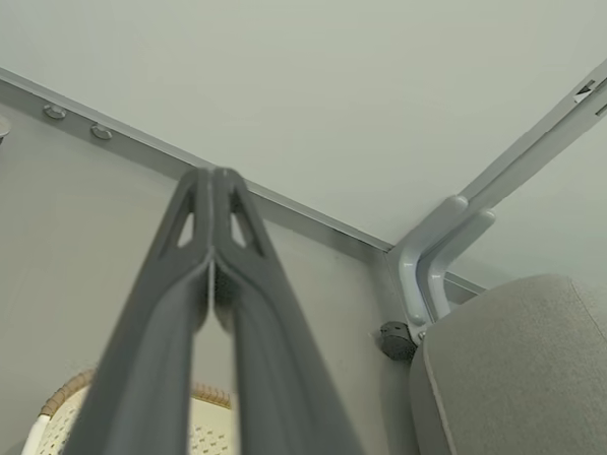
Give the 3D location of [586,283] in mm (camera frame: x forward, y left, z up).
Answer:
(684, -331, -63)

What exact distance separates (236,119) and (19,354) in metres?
0.434

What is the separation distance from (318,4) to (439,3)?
15.5cm

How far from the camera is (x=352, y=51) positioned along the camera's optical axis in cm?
68.9

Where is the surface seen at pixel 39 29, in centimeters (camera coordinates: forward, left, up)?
(59.8, 35.3, 26.6)

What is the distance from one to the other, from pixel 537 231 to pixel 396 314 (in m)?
0.285

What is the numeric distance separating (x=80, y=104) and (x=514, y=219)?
753 millimetres

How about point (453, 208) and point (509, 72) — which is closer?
point (509, 72)

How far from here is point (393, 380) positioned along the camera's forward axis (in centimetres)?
85.0

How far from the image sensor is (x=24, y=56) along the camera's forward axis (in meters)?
0.621

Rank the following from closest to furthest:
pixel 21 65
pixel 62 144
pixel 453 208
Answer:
pixel 21 65, pixel 62 144, pixel 453 208

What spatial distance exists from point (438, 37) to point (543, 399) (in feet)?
1.462

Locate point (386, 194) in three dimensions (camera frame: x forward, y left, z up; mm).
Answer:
(882, -136, 57)

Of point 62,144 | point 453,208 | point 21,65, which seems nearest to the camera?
point 21,65

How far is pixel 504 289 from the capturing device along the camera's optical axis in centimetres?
72.1

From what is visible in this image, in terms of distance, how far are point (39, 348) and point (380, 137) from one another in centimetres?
56.0

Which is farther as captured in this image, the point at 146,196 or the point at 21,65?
the point at 146,196

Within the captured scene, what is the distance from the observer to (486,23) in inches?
27.07

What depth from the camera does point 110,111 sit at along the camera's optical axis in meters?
0.704

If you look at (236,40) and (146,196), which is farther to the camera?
(146,196)

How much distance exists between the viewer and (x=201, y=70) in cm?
67.7

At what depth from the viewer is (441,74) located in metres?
0.734

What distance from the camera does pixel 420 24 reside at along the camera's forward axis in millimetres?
675
